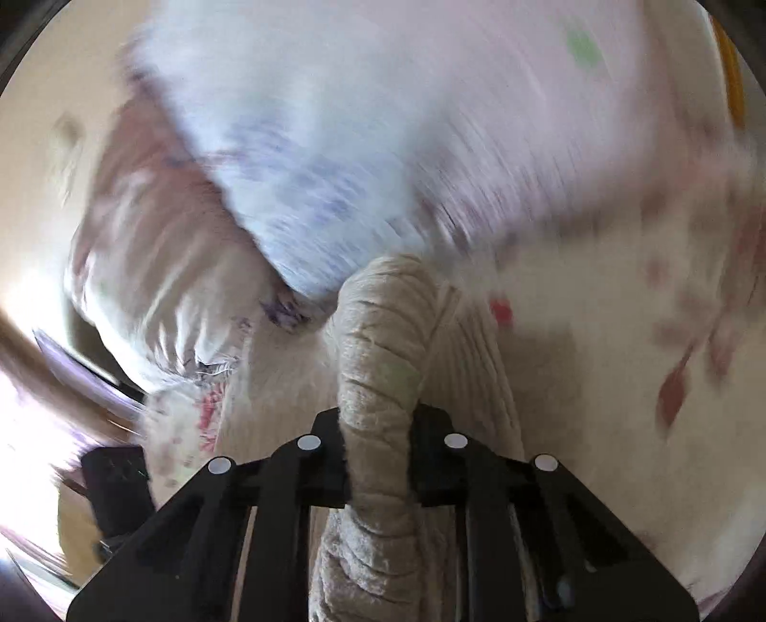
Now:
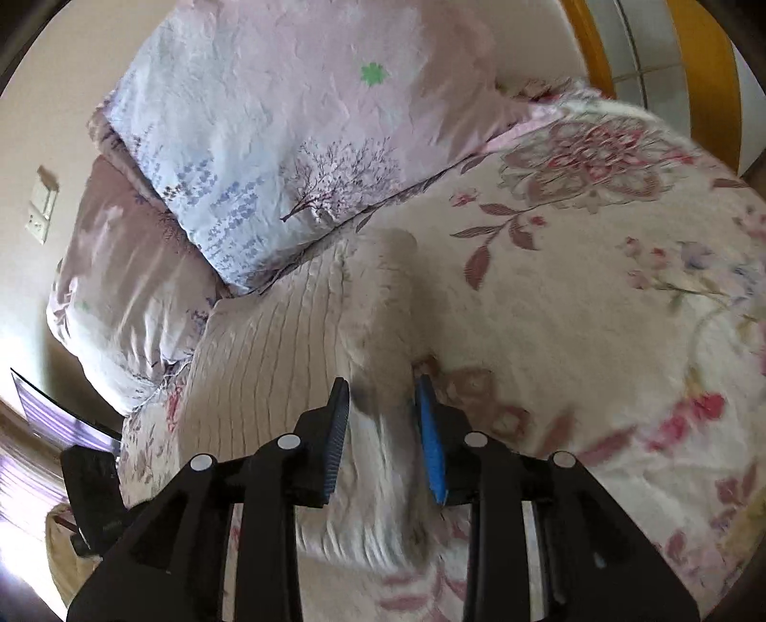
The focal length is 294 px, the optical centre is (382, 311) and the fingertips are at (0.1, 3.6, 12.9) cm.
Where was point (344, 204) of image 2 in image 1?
[490, 224]
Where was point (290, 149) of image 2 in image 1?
[431, 125]
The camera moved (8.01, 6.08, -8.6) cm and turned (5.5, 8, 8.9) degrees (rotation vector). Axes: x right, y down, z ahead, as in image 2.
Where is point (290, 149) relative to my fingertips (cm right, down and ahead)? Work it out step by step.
Same point in image 1: (431, 125)
Lens distortion: too large to triangulate
Depth by eye ≈ 24.1 cm
Right of the camera ≈ -8.8 cm
Down from the camera ≈ -15.5 cm
Offset = (right, down, depth) − fingertips = (-8.8, -15.5, 24.1) − (0.1, 3.6, 12.9) = (-8.9, -19.1, 11.2) cm
Would closing now pinch that exact spot? no
